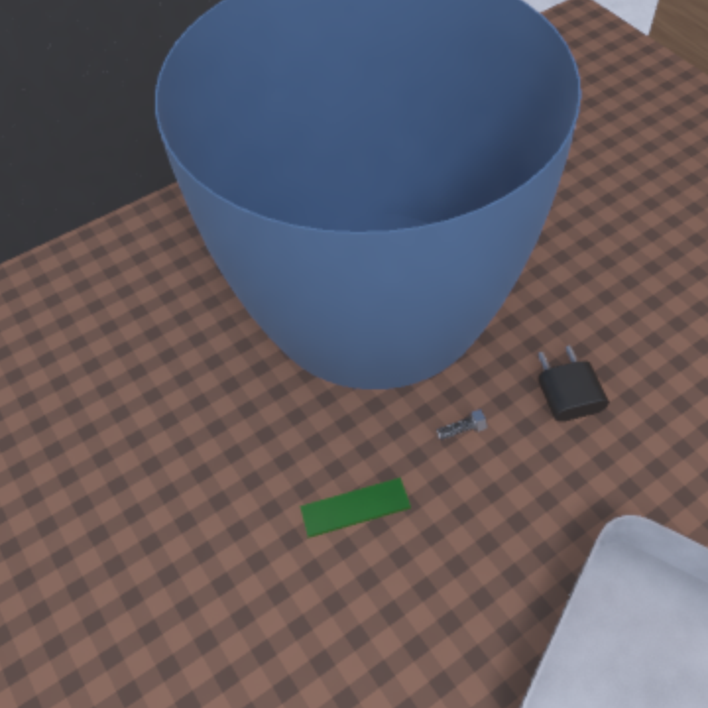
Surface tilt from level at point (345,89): 80 deg
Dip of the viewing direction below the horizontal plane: 56 deg
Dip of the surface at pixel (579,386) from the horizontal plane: 0 deg
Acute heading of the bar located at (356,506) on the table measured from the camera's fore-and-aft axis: 78 deg
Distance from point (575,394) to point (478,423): 6.2 centimetres
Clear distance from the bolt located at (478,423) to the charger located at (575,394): 4.1 centimetres
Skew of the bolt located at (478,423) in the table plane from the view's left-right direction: 21 deg
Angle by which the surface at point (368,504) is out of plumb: 89 deg
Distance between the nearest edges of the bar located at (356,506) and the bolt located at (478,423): 3.4 centimetres
